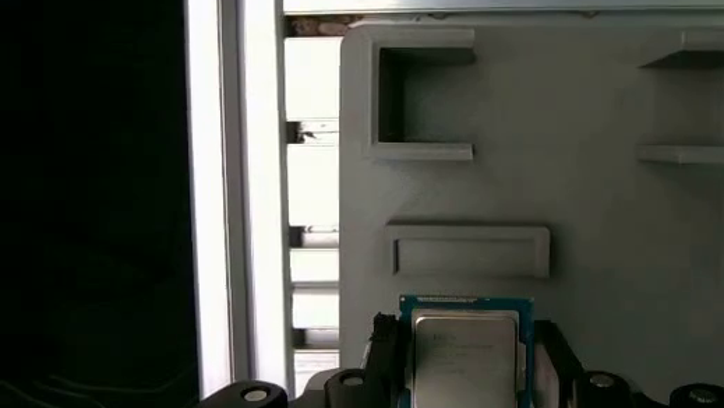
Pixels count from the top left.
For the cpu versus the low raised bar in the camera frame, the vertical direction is down.
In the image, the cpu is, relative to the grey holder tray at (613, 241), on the left.
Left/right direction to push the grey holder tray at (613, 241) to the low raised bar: left.
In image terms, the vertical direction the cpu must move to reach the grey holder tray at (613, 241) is up.
